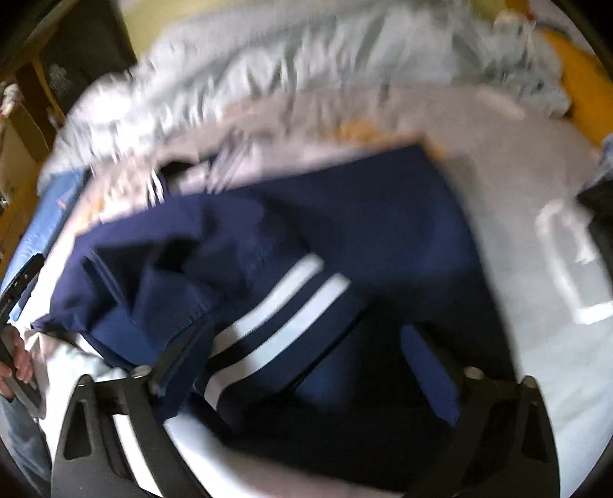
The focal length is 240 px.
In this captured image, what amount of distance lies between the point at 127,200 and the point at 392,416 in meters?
0.45

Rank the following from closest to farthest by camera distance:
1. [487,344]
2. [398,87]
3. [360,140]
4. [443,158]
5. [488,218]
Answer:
[487,344] → [488,218] → [443,158] → [360,140] → [398,87]

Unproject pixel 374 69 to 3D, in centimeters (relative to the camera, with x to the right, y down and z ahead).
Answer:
(12.8, -34.3, 31.7)

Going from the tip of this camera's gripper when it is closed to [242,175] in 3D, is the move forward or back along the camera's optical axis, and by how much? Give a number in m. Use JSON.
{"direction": "forward", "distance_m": 0.098}

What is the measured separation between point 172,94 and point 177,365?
0.56 m

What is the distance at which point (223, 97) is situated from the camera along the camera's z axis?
1.235 feet

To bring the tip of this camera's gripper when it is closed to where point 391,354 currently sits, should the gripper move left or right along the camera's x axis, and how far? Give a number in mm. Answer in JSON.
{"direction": "right", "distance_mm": 41}

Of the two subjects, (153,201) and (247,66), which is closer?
(153,201)

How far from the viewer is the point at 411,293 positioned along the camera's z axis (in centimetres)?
11.4

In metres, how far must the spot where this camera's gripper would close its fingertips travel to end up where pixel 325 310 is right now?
0.01

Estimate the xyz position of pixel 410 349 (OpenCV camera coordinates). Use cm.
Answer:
(4.8, 4.3, 9.5)

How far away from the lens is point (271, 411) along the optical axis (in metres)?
0.10

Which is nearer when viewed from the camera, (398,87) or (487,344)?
(487,344)

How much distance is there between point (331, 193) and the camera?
0.17 metres

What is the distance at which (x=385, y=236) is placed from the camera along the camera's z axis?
0.441ft

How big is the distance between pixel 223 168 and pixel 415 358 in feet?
0.83

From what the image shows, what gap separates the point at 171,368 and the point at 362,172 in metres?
0.17

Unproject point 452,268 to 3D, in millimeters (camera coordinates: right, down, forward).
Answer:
(82, 7, 113)

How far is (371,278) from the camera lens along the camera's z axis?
0.408ft

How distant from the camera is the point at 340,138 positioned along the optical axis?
9.53 inches

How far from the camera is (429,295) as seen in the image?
0.11 m

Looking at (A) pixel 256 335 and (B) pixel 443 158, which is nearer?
(A) pixel 256 335

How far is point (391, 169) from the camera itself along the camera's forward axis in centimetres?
16.1

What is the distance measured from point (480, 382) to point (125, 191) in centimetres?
54.1

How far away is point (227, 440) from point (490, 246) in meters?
0.20

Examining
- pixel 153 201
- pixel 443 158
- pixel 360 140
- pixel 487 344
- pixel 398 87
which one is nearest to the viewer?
pixel 487 344

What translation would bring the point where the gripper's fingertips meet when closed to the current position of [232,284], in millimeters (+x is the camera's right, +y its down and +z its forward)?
(-46, -19, 11)
